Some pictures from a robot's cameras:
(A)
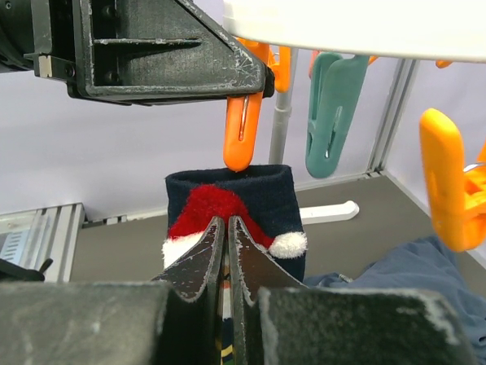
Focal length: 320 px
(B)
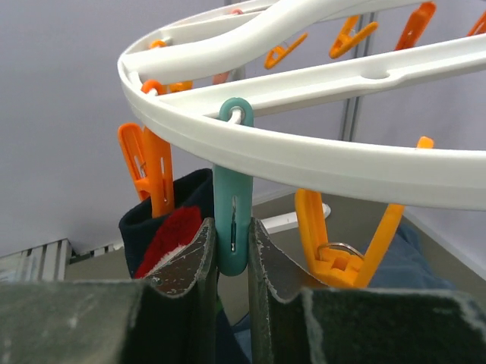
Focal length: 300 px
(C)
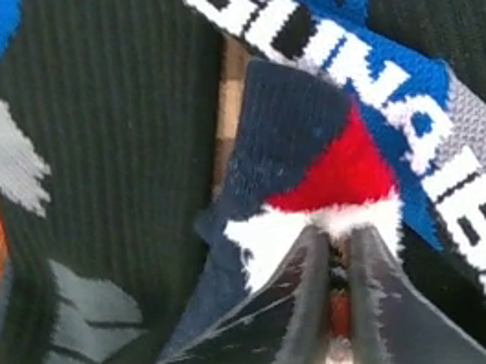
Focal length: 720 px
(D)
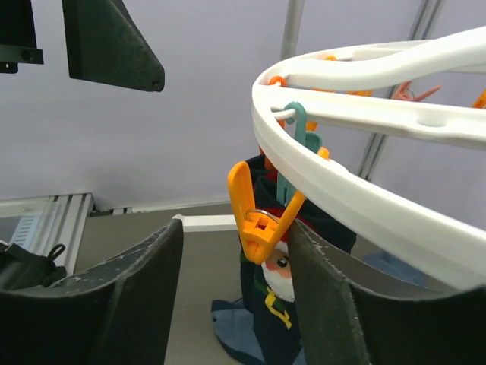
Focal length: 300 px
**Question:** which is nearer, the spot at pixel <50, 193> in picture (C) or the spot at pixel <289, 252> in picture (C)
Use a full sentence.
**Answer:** Comparing how far the spot at pixel <50, 193> in picture (C) and the spot at pixel <289, 252> in picture (C) are from the camera, the nearer is the spot at pixel <289, 252> in picture (C).

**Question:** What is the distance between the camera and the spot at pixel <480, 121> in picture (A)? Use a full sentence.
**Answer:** The spot at pixel <480, 121> in picture (A) has a depth from the camera of 22.7 inches.

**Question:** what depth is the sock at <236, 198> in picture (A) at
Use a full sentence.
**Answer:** Measured from the camera, the sock at <236, 198> in picture (A) is 5.6 inches away.

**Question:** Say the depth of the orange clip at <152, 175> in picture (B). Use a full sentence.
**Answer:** The photo places the orange clip at <152, 175> in picture (B) at a depth of 6.7 inches.

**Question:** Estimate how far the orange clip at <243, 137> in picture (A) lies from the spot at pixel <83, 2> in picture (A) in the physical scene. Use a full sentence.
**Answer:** The spot at pixel <83, 2> in picture (A) and the orange clip at <243, 137> in picture (A) sit about 3.6 inches from each other.

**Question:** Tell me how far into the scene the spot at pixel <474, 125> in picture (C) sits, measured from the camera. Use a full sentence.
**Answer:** In camera coordinates, the spot at pixel <474, 125> in picture (C) has a depth of 5.2 inches.

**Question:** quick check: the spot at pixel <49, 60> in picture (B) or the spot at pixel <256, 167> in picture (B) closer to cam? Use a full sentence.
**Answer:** For the spot at pixel <49, 60> in picture (B) versus the spot at pixel <256, 167> in picture (B), closer to the camera is the spot at pixel <256, 167> in picture (B).

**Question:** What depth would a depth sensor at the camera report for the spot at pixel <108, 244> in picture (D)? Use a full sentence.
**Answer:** The camera sees the spot at pixel <108, 244> in picture (D) at a depth of 23.2 inches.

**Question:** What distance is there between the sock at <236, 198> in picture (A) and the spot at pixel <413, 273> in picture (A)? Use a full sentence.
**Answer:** Going straight from the sock at <236, 198> in picture (A) to the spot at pixel <413, 273> in picture (A) covers 17.3 inches.

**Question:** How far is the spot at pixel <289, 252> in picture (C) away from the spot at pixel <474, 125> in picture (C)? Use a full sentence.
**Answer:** The 3D distance between the spot at pixel <289, 252> in picture (C) and the spot at pixel <474, 125> in picture (C) comes to 1.6 inches.

